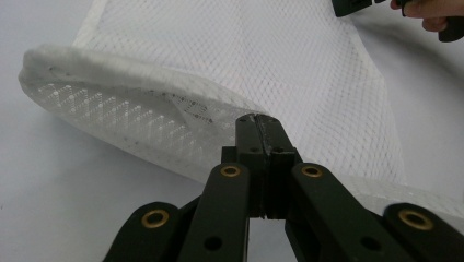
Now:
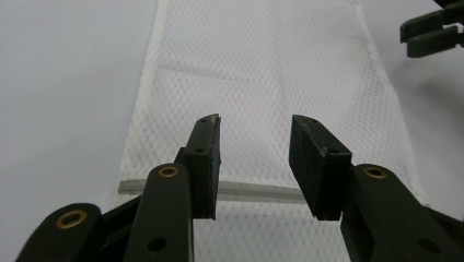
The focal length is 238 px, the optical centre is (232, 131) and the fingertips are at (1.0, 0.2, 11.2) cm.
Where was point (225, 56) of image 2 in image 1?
[176, 41]
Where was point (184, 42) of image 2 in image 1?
[126, 25]
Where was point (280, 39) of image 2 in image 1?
[245, 25]
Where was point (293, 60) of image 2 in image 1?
[260, 47]
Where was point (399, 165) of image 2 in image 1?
[387, 159]
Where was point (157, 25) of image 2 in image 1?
[95, 6]
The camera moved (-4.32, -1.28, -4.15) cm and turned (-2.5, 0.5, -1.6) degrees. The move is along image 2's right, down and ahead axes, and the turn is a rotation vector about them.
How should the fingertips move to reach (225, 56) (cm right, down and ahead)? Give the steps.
Same point in image 1: (176, 41)
Lens distortion: small
Corrected for the turn = (176, 41) rotated by (2.5, -0.5, 1.6) degrees = (176, 27)
Shift in x = 176 − 225 = -49 px
Pixels from centre = 176 − 232 = -56 px
Depth = (focal length × move right − pixels from centre × move ahead) ÷ shift = (238 × (-4.32) − (-56) × (-4.15)) ÷ (-49) = (-1028.16 − 232.4) ÷ (-49) = -1260.56 ÷ (-49) = 25.7 cm
Right of the camera = (x − centre x) × depth ÷ focal length = (225 − 232) × 25.7 ÷ 238 = -0.8 cm
Down from the camera = (y − centre y) × depth ÷ focal length = (56 − 131) × 25.7 ÷ 238 = -8.1 cm
Offset = (right, down, depth) − fingertips = (-0.8, -8.1, 25.7) − (1.0, 0.2, 11.2) = (-1.8, -8.3, 14.5) cm
Between the fingers? no
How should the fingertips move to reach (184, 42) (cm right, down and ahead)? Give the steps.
Same point in image 1: (126, 25)
Lens distortion: small
Corrected for the turn = (126, 25) rotated by (2.5, -0.5, 1.6) degrees = (124, 9)
Shift in x = 124 − 184 = -60 px
Pixels from centre = 124 − 232 = -108 px
Depth = (focal length × move right − pixels from centre × move ahead) ÷ shift = (238 × (-4.32) − (-108) × (-4.15)) ÷ (-60) = (-1028.16 − 448.2) ÷ (-60) = -1476.36 ÷ (-60) = 24.6 cm
Right of the camera = (x − centre x) × depth ÷ focal length = (184 − 232) × 24.6 ÷ 238 = -5.0 cm
Down from the camera = (y − centre y) × depth ÷ focal length = (42 − 131) × 24.6 ÷ 238 = -9.2 cm
Offset = (right, down, depth) − fingertips = (-5.0, -9.2, 24.6) − (1.0, 0.2, 11.2) = (-6.0, -9.4, 13.4) cm
Between the fingers? no
